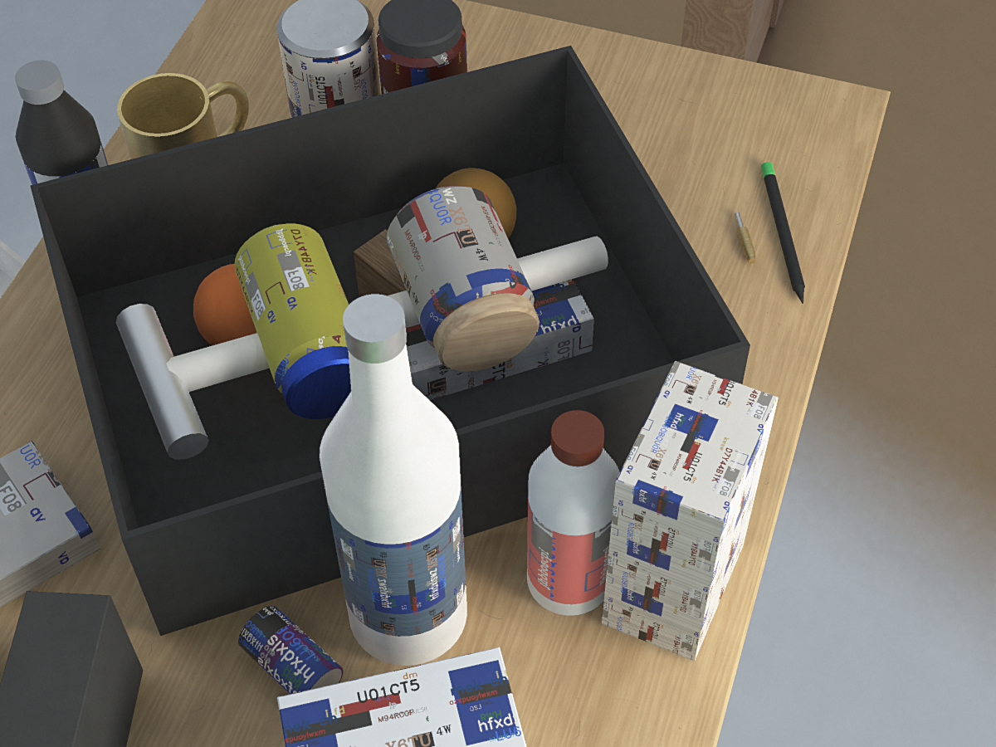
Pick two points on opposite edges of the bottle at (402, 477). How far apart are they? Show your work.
True size ≈ 7.4 cm
Endpoints: (325, 491), (459, 467)
Size in the image = √((459 - 325)² + (491 - 467)²) = 136 px
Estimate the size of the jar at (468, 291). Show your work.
True size ≈ 12.6 cm
Endpoints: (428, 191), (498, 364)
Size in the image = √((498 - 428)² + (364 - 191)²) = 187 px
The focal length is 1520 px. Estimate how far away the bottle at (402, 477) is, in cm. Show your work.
Distance from the camera = focal length · true size / size in the image = 1520 · 7.4 / 136 = 82.7 cm
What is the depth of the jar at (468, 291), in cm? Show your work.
Distance from the camera = focal length · true size / size in the image = 1520 · 12.6 / 187 = 102.4 cm
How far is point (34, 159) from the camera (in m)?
1.065
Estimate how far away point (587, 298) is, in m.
1.133
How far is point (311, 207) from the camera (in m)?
1.154
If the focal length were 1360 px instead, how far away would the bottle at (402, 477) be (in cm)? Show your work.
Distance from the camera = focal length · true size / size in the image = 1360 · 7.4 / 136 = 74.0 cm
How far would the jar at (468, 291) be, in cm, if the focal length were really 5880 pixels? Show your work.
Distance from the camera = focal length · true size / size in the image = 5880 · 12.6 / 187 = 396.2 cm
